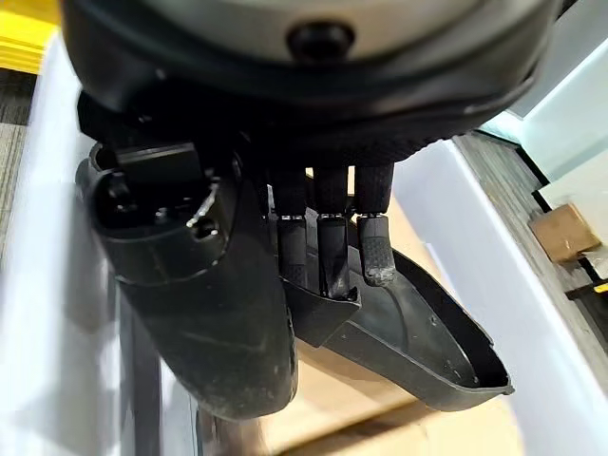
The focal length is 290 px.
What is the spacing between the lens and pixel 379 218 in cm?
13.5

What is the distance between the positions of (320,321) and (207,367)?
0.055 m

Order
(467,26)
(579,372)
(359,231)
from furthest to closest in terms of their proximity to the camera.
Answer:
1. (579,372)
2. (359,231)
3. (467,26)

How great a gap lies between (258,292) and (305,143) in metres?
0.037

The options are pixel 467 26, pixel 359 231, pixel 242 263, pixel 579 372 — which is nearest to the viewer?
pixel 467 26

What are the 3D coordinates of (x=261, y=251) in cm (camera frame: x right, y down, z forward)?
(-1.0, 0.3, 7.0)

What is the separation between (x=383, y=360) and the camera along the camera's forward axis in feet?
0.477

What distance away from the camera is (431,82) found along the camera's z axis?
0.166 ft

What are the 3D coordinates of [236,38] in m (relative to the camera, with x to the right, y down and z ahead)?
(-0.010, -0.030, 0.043)

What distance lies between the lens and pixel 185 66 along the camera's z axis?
0.046 meters

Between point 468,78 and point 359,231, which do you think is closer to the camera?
point 468,78

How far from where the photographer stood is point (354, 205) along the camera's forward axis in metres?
0.139

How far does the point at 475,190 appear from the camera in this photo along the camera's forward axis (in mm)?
298

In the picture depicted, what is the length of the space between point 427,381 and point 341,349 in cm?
5.5

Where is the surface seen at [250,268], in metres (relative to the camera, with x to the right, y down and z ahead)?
(-0.012, 0.007, 0.066)

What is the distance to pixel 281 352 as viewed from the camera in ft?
0.280

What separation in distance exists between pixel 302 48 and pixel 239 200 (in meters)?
0.031

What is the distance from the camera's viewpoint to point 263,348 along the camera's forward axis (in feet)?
0.256

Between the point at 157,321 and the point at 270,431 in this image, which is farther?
the point at 270,431

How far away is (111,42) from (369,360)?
0.497 feet

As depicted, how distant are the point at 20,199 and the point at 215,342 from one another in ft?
0.488

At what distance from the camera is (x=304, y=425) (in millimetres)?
185

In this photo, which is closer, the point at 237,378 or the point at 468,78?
the point at 468,78
